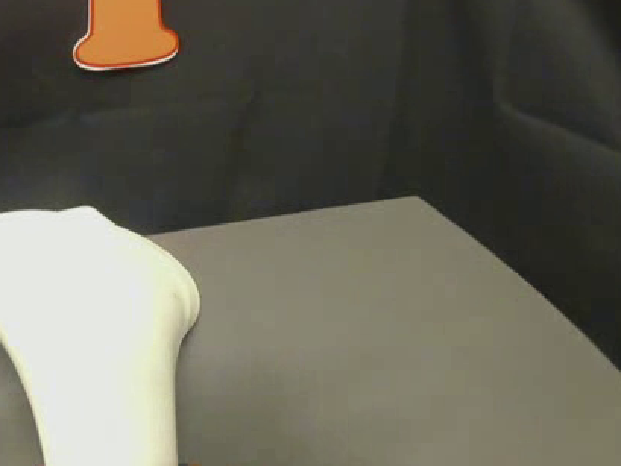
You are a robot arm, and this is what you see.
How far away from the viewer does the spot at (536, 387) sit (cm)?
23.7 cm from the camera.
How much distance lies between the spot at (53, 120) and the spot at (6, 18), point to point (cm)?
Straight line: 20.7 cm.
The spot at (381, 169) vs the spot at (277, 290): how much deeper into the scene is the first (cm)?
I'd say 90.3 cm.
